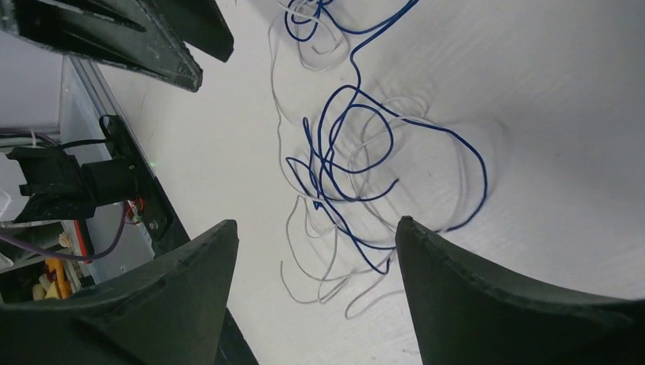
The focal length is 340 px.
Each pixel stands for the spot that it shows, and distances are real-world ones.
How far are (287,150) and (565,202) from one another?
20.3 centimetres

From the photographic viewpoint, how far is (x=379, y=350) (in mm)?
278

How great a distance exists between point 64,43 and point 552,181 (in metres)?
0.258

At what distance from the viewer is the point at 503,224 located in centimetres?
19.8

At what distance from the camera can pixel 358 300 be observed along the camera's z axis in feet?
0.925

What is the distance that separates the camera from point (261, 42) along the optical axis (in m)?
0.292

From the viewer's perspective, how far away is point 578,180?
0.171 meters

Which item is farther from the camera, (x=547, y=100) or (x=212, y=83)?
(x=212, y=83)

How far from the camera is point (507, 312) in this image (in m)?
0.062

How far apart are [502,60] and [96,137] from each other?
64.7 cm

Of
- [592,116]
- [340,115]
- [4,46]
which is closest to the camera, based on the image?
[592,116]

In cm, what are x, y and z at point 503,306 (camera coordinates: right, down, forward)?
(3.4, 2.3, 6.3)

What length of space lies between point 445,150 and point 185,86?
0.515 feet

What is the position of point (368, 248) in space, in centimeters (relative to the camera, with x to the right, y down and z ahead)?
(3.6, 5.2, 26.4)

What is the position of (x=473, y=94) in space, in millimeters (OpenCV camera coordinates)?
(87, -50, 194)

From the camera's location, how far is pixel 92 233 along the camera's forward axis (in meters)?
0.729

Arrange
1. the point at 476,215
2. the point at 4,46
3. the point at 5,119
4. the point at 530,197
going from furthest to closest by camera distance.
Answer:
the point at 5,119
the point at 4,46
the point at 476,215
the point at 530,197

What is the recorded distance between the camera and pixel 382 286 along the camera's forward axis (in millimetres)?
263

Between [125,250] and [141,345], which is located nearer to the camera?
[141,345]

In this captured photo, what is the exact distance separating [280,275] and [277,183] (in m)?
0.096

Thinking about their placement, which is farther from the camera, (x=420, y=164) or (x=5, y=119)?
(x=5, y=119)

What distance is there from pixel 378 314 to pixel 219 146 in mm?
230

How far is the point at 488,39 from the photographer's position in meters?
0.184
